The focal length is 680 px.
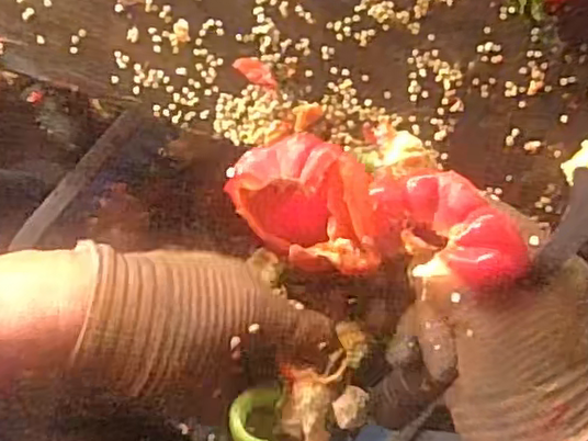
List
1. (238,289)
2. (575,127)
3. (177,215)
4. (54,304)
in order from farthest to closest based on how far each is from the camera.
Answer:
(177,215)
(575,127)
(238,289)
(54,304)

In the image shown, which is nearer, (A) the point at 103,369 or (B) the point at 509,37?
(A) the point at 103,369

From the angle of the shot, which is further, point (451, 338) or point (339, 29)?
point (339, 29)

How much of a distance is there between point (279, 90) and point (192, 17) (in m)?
0.076

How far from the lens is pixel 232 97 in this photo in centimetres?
46.2

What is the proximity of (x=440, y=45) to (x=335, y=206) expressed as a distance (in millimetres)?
184

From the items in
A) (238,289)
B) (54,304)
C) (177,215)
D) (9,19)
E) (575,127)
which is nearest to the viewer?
(54,304)

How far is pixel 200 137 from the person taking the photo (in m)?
0.463

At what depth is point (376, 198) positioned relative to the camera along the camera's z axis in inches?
11.92

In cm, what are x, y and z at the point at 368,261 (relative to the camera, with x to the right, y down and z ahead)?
(3.9, 2.2, 35.6)

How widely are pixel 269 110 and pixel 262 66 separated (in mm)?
30

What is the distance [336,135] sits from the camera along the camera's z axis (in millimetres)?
474

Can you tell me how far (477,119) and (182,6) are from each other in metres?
0.220

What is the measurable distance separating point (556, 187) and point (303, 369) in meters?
0.258

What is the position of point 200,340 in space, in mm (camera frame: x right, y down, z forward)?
(-43, 55, 314)

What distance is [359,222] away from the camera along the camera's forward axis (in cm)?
34.4

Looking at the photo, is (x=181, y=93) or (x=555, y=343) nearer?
(x=555, y=343)

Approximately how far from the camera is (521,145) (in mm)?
489

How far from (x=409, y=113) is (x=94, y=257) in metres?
0.253

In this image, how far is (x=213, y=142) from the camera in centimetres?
46.4

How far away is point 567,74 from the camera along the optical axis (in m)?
0.486

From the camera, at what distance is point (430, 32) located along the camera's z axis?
1.563 feet

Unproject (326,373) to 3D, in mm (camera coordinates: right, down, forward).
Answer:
(16, 78, 346)
